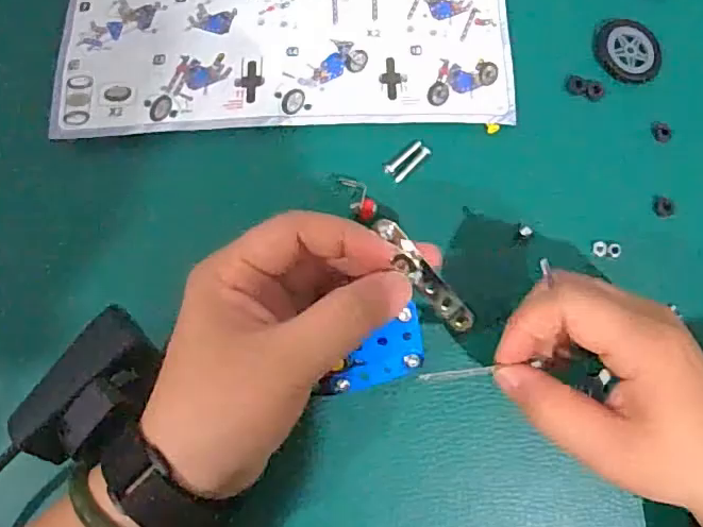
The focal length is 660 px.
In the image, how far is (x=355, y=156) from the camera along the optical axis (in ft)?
1.010

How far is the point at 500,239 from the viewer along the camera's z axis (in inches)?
12.05

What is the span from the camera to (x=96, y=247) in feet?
0.955

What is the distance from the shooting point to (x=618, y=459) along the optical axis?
22.6cm

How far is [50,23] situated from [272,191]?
0.516ft

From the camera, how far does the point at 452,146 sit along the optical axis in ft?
1.020

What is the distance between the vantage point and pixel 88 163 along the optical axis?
11.68 inches

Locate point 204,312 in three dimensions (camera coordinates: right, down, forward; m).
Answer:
(-0.053, 0.017, 0.231)

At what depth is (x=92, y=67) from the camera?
303 millimetres

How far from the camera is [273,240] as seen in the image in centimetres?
24.3

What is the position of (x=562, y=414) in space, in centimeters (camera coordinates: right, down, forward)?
(8.1, 5.8, 23.8)

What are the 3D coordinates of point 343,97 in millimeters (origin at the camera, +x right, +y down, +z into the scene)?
(-4, -79, 306)

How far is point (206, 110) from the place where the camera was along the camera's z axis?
0.303 metres
